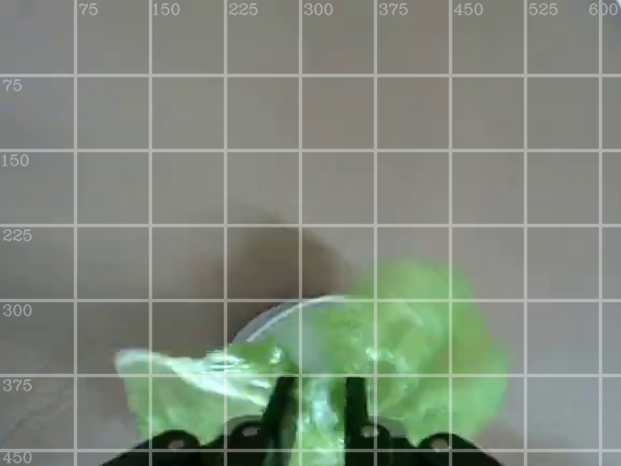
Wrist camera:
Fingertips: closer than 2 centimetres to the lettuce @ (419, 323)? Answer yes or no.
No
